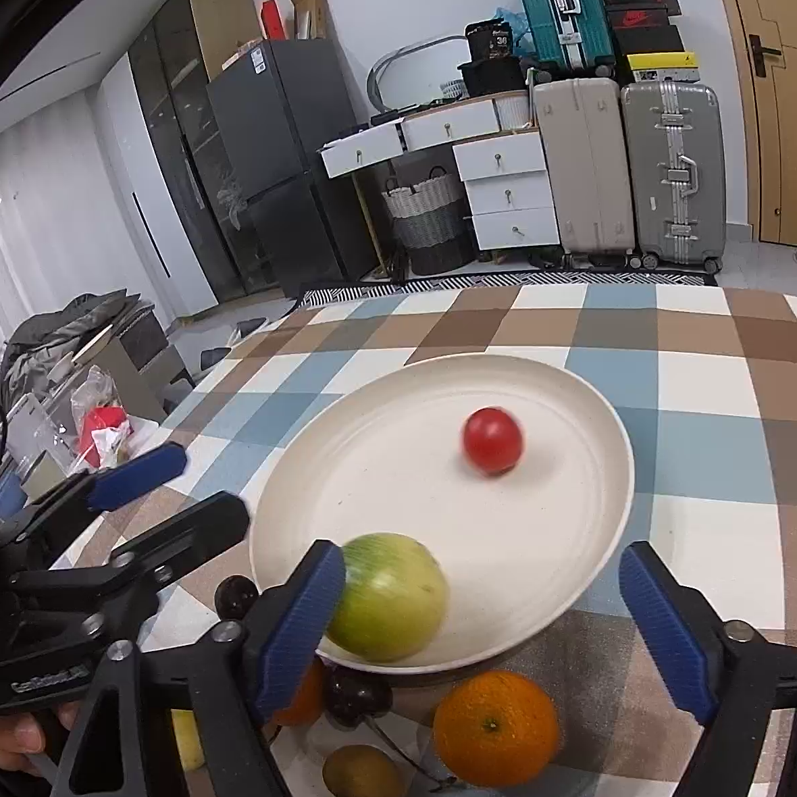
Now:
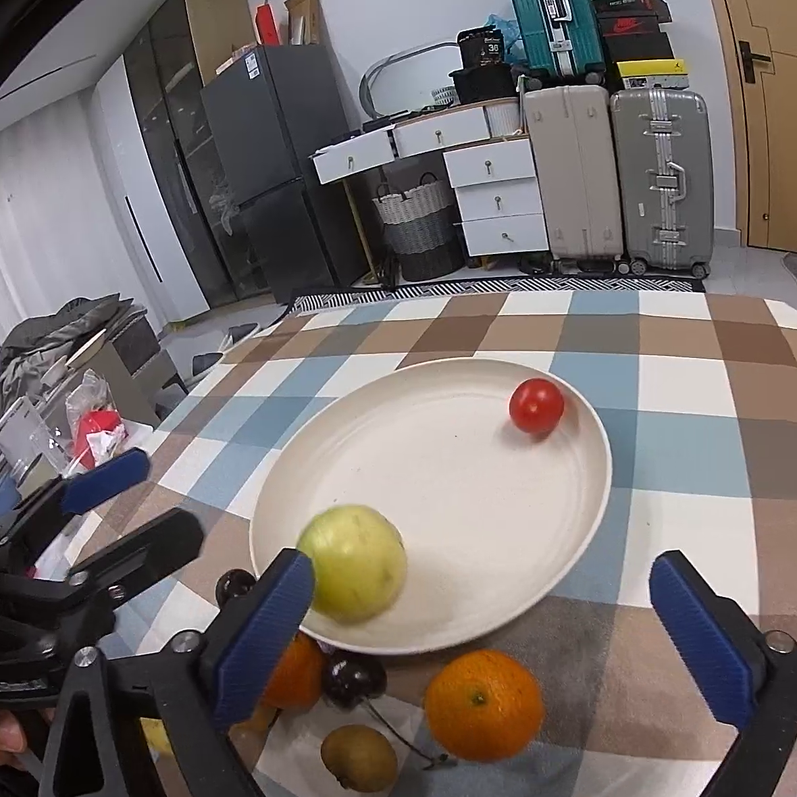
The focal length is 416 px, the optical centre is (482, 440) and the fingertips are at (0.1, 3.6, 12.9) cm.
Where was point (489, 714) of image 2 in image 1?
[502, 741]
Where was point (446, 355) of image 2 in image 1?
[457, 350]
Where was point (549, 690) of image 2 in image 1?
[565, 711]
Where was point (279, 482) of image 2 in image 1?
[283, 481]
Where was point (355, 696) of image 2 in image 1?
[359, 715]
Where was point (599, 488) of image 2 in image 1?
[621, 494]
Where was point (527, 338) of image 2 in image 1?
[541, 332]
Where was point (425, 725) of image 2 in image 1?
[433, 748]
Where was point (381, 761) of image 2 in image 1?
[385, 783]
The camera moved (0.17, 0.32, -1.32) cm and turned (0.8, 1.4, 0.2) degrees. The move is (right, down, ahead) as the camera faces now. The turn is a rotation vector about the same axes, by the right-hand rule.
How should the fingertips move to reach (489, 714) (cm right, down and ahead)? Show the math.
Same point in image 1: (502, 741)
Lens distortion: too large to triangulate
Estimated depth ≈ 11.2 cm
Right of the camera ≈ 0.2 cm
Down from the camera ≈ 8.8 cm
From the fingertips = (right, down, depth) - fingertips = (0.2, 8.8, 11.2) - (0.1, 3.6, 12.9) = (0.1, 5.2, -1.7) cm
Between the fingers? no
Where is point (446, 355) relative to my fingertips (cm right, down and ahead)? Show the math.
Same point in image 1: (457, 350)
Lens distortion: small
Without the rotation = (457, 350) rotated by (-0.8, -1.4, -0.2) degrees = (447, 356)
Disparity in x = 447 - 446 = 1 px, too small to triangulate
Estimated depth ≈ 34.0 cm
Right of the camera ≈ -3.0 cm
Down from the camera ≈ -7.1 cm
From the fingertips = (right, down, depth) - fingertips = (-3.0, -7.1, 34.0) - (0.1, 3.6, 12.9) = (-3.1, -10.7, 21.1) cm
Between the fingers? no
